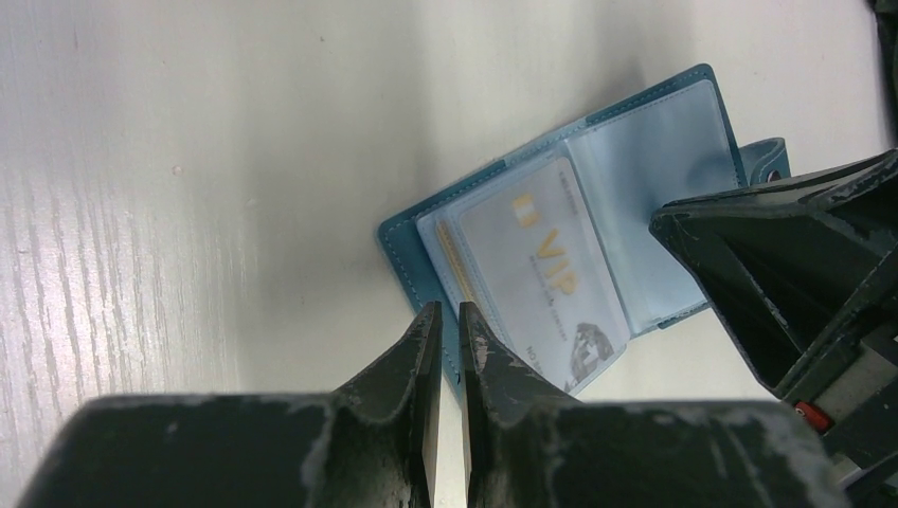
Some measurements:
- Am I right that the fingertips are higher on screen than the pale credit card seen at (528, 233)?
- No.
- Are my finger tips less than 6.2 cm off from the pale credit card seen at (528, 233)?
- Yes.
